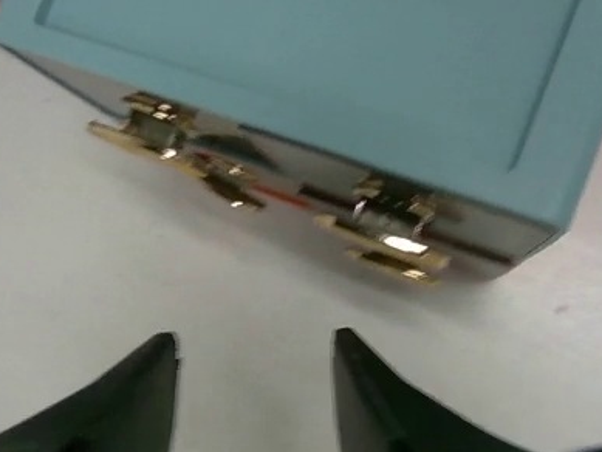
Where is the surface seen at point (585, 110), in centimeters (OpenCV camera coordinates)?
(6.0, -2.4, 13.2)

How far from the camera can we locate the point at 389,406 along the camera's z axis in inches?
3.71

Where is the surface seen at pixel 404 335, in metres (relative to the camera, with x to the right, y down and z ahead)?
(0.047, 0.050, 0.277)

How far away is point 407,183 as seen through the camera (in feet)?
0.480

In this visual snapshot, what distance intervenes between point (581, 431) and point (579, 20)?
0.608 feet

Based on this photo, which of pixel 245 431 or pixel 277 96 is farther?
pixel 245 431

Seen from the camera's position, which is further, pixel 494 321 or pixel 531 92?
pixel 494 321

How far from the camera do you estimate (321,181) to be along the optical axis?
202 millimetres

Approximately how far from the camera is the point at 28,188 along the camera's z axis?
336 millimetres

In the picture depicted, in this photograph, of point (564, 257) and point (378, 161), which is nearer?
point (378, 161)

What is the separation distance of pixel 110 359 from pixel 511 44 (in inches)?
9.72

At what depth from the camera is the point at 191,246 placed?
0.308 metres

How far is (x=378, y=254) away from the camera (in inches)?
9.90

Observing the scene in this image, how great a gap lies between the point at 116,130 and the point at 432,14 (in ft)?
0.337

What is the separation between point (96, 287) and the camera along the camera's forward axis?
31.7 cm

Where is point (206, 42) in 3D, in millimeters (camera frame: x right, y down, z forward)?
(-24, -47, 159)

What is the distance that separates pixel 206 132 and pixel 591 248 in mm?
175

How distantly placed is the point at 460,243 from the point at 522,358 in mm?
85

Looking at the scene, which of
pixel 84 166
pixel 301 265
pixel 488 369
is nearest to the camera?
pixel 488 369

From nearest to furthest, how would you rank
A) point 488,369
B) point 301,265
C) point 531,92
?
point 531,92, point 488,369, point 301,265

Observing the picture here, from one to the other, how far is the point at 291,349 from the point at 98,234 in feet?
0.398

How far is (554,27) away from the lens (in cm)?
14.0

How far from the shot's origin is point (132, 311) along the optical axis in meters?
0.310
